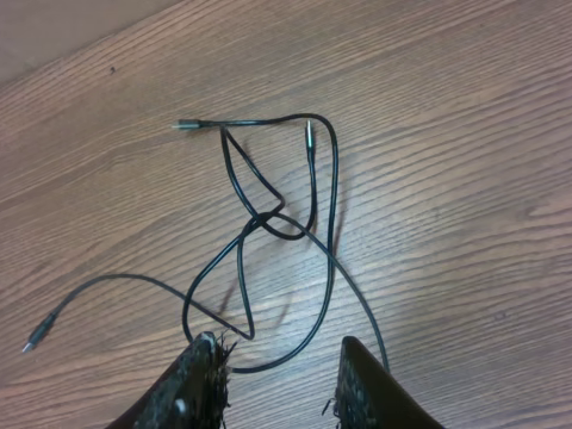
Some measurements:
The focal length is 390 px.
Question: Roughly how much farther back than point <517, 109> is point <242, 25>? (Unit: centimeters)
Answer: 7.6

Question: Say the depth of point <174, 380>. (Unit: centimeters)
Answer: 6.9

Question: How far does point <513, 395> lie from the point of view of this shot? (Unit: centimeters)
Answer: 34.4

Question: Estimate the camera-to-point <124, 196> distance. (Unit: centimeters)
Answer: 45.2

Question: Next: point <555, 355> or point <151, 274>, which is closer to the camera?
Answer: point <555, 355>

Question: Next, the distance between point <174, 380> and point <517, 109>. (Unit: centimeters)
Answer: 42.3

